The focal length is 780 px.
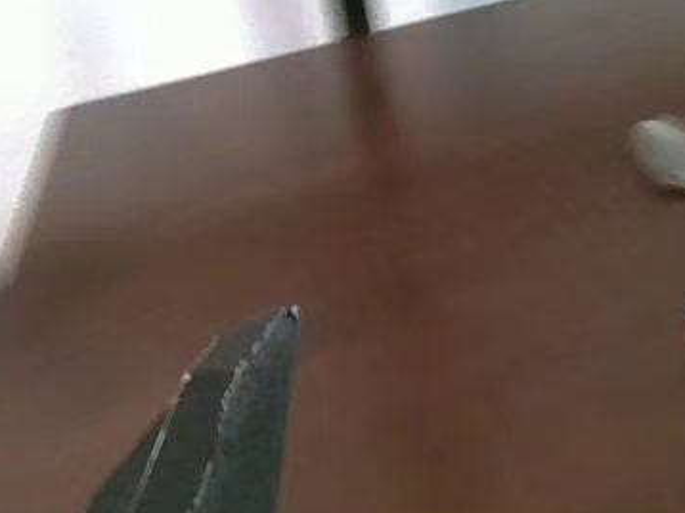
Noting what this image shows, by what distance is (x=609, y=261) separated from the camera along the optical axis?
373 mm

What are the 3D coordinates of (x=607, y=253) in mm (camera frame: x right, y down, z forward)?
(133, -1, 380)

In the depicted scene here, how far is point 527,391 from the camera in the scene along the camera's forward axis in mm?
312

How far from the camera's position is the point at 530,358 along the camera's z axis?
32.7 centimetres

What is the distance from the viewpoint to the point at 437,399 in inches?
12.54

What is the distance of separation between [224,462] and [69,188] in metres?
0.557

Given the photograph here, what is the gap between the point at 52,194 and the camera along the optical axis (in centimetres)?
59.5

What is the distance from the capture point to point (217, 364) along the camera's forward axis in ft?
0.312

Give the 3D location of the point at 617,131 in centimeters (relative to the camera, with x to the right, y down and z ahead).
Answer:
(17.6, -8.1, 48.4)

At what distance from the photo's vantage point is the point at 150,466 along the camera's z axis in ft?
0.261

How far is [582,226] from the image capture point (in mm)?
404

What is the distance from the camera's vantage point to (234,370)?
0.304ft

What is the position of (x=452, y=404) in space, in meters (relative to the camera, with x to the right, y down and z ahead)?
(0.045, 0.059, 0.315)
